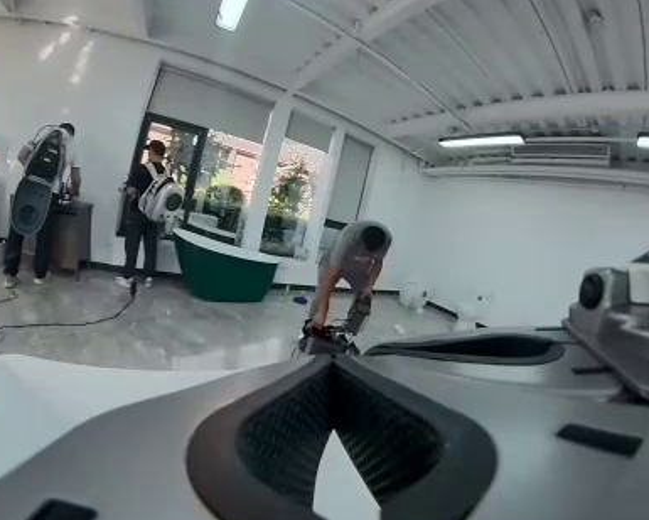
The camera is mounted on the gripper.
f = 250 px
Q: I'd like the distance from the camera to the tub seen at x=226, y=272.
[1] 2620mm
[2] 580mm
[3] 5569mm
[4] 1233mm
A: 1
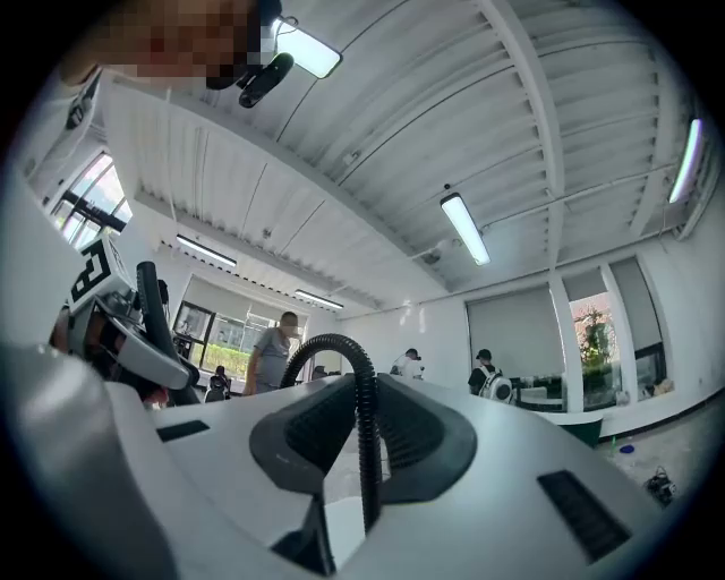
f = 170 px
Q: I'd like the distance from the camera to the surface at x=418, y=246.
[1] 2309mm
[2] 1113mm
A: 1
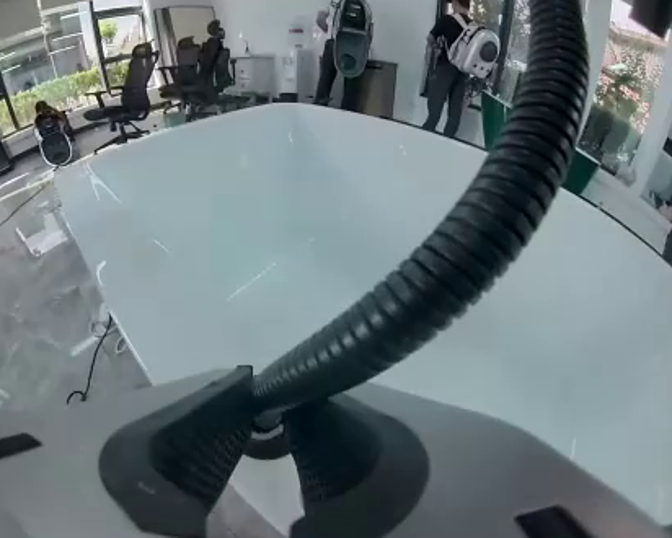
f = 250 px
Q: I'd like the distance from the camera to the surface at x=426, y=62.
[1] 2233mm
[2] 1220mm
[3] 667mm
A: 1
